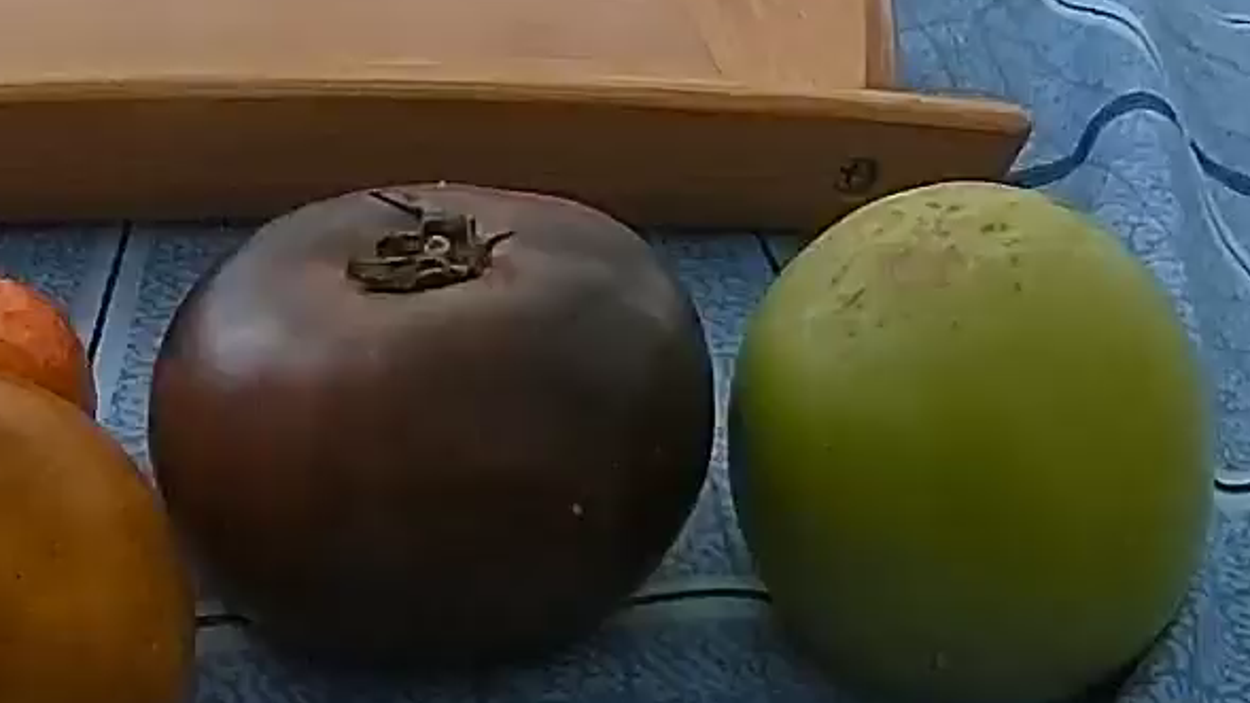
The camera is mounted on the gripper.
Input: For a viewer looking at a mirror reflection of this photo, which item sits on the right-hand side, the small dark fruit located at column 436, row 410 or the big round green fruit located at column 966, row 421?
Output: the small dark fruit
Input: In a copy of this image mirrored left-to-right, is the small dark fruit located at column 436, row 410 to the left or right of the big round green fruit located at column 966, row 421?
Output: right
